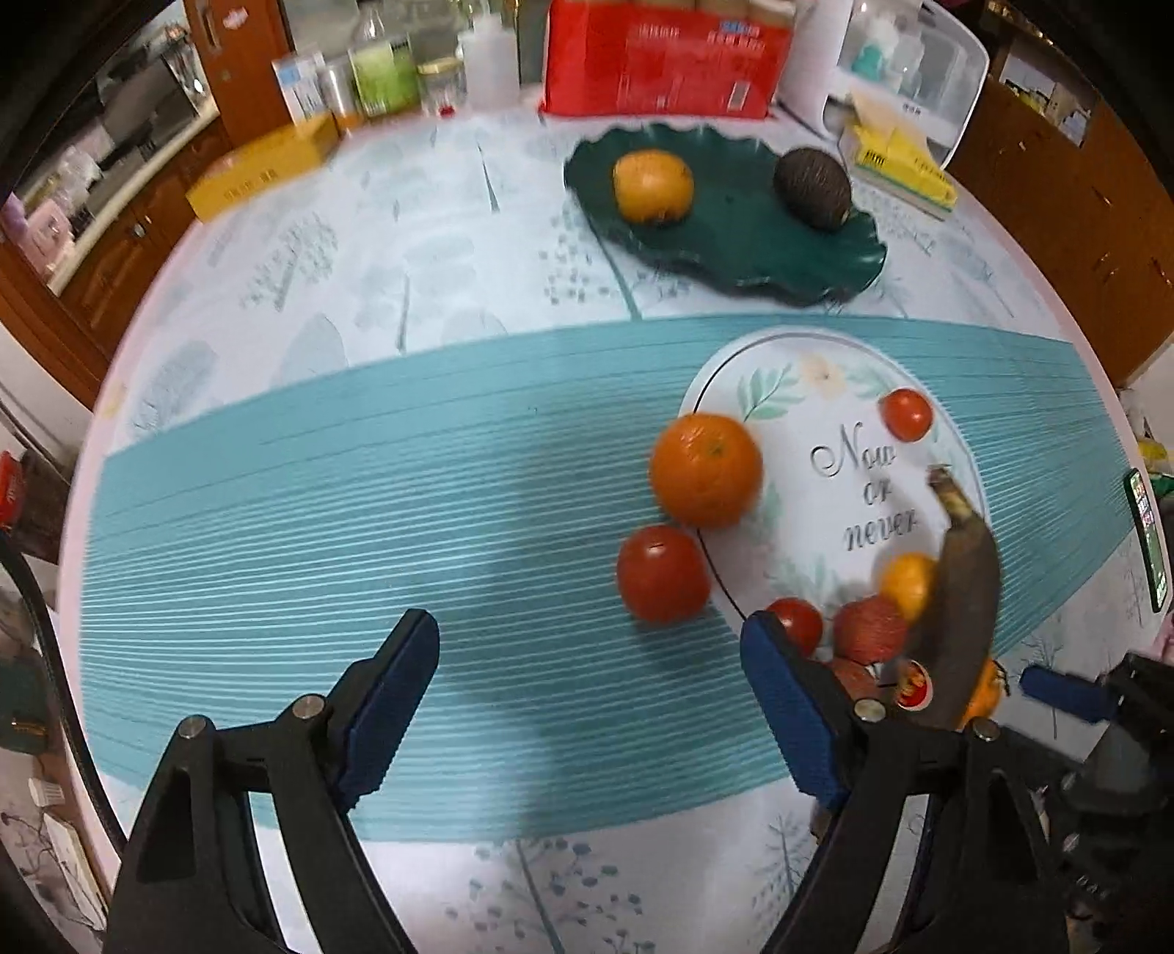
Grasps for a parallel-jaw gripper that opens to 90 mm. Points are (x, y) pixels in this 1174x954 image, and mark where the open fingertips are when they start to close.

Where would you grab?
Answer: [[872, 387], [928, 458]]

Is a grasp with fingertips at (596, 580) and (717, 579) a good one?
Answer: Yes

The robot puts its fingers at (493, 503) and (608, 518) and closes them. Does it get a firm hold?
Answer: No

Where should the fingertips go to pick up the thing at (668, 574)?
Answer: [[600, 531], [716, 630]]

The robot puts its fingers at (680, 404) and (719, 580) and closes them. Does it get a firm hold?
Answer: No

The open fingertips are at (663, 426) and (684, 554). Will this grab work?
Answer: No

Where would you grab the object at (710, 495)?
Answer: [[630, 442], [766, 528]]

